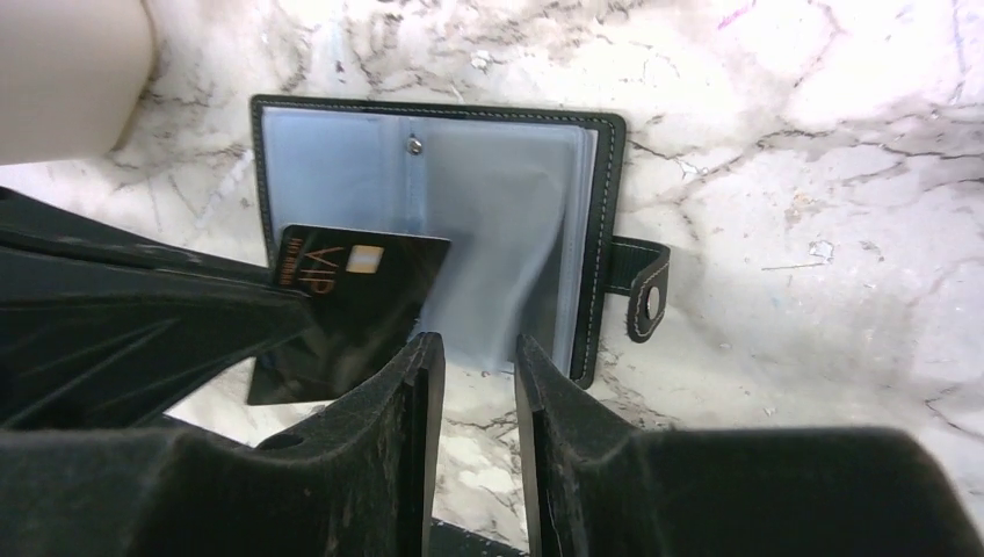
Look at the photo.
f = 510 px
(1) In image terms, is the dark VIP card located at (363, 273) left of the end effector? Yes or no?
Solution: Yes.
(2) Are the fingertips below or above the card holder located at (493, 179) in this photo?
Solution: Below.
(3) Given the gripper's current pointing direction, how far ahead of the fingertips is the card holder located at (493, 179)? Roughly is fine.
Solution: 0.06 metres.
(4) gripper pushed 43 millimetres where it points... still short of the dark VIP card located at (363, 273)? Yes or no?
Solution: No.
